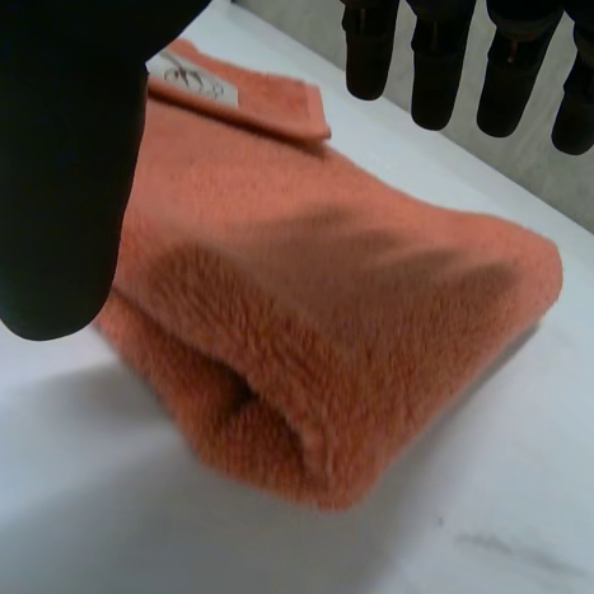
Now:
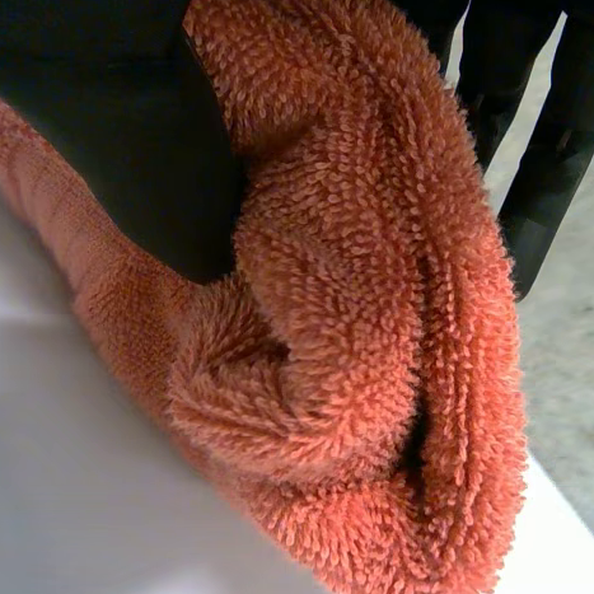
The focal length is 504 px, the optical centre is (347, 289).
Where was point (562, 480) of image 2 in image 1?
out of view
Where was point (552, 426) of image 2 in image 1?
out of view
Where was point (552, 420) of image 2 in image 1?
out of view
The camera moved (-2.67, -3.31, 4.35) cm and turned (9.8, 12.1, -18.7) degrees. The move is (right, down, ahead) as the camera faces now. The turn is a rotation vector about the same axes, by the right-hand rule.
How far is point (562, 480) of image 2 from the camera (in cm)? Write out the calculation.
Match in image 1: out of view, so can't triangulate
Depth ≈ 54.3 cm
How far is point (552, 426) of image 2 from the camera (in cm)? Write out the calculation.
Match in image 1: out of view, so can't triangulate
Depth ≈ 55.6 cm
